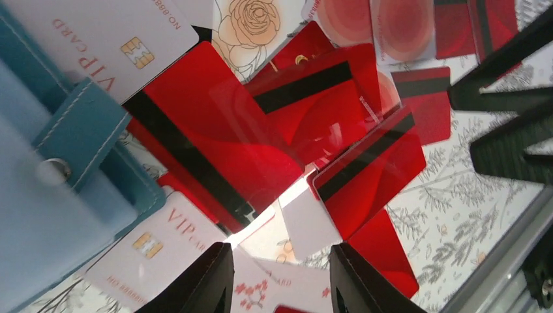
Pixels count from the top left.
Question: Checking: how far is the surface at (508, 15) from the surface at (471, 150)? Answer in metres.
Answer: It comes to 0.195 m.

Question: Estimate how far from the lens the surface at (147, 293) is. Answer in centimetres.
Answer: Depth: 13.6 cm.

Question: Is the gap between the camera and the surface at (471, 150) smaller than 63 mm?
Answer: No

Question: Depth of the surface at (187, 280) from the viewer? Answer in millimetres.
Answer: 65 mm.

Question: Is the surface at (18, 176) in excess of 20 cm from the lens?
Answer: No

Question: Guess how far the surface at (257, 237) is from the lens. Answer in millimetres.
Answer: It's roughly 157 mm from the lens.

